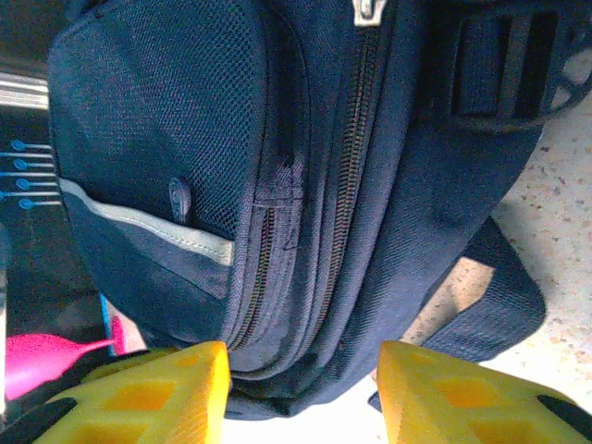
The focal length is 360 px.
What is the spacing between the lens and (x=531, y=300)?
0.134 metres

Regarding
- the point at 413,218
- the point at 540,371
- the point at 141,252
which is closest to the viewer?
the point at 413,218

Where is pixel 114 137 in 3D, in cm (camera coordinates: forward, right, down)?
(18.1, -9.2, -4.5)

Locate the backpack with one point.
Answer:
[305,140]

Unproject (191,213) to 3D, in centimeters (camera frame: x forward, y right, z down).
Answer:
(13.9, -4.1, -0.5)

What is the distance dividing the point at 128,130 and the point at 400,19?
12.9cm

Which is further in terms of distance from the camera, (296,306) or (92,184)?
(92,184)

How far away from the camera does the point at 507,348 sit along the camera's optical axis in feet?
0.470

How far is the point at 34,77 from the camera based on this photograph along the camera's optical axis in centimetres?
64.6

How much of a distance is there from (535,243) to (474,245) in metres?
0.024

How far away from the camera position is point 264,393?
0.178m

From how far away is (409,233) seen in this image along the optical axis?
125 mm

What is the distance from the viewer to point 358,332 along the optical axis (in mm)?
139

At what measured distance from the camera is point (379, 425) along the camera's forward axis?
206 millimetres

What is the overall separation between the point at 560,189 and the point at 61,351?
62.4cm

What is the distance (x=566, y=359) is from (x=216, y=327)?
13.6 cm

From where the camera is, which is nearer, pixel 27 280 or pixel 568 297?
pixel 568 297

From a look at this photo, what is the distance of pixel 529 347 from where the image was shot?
146 millimetres
